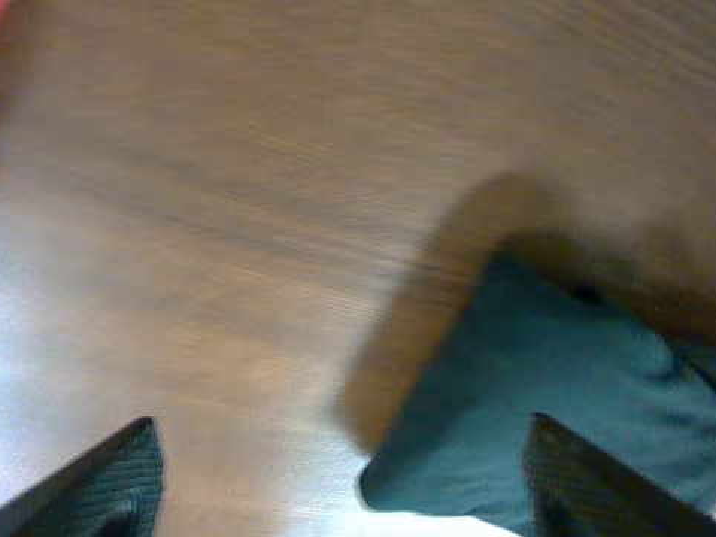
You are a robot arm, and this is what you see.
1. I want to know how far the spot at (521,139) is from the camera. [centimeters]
That's 27.2 cm.
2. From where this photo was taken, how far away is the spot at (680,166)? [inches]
11.6 in from the camera.
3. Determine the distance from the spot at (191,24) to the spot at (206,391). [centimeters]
They're about 20.0 cm apart.
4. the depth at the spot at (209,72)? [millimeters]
Around 233 mm.
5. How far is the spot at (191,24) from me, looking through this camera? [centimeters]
The camera is 22.5 cm from the spot at (191,24).
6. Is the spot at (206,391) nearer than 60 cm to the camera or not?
Yes
